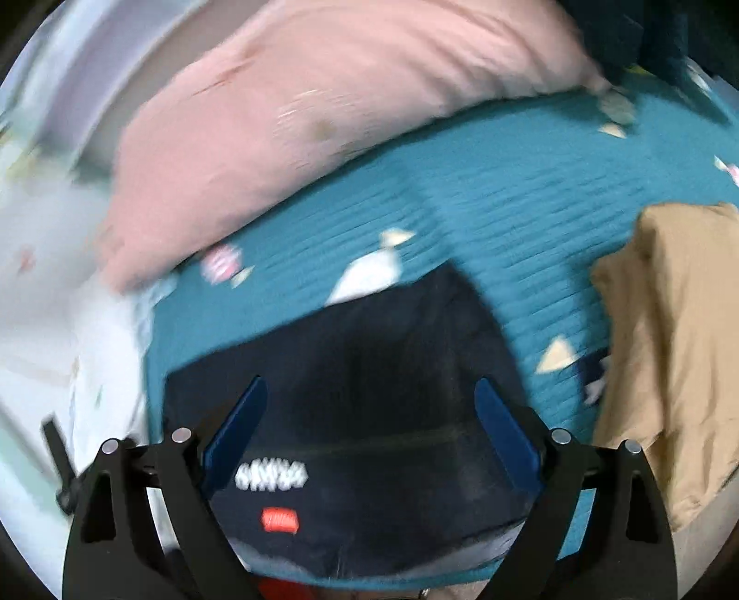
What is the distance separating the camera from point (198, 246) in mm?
425

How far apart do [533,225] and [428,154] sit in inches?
6.91

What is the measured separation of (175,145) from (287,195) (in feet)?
0.691

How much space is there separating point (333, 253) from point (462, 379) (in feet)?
0.744

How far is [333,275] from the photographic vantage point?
364 millimetres

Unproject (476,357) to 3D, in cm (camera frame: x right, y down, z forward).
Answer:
(9.9, 5.2, 25.1)

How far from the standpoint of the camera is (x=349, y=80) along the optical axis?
0.866ft

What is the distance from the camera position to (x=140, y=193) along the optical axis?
0.356 metres

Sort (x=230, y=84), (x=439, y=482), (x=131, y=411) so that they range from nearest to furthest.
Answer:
1. (x=439, y=482)
2. (x=230, y=84)
3. (x=131, y=411)

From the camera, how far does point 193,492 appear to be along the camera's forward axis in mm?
51

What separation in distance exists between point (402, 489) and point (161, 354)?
51.4 cm

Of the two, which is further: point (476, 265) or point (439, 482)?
point (476, 265)

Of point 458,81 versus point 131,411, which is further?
point 131,411

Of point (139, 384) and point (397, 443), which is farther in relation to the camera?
point (139, 384)

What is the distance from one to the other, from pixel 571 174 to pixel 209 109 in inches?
20.19

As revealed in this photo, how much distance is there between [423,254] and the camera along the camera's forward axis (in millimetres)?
328

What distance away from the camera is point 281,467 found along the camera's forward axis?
27.1cm

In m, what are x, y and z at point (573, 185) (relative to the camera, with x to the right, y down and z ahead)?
(0.264, -0.149, 0.283)

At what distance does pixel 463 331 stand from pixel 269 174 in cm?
31.1

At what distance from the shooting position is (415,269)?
326mm

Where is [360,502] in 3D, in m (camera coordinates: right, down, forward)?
(-0.008, 0.198, 0.233)

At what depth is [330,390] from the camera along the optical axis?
0.933 ft

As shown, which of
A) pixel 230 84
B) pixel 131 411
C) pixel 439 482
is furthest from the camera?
pixel 131 411
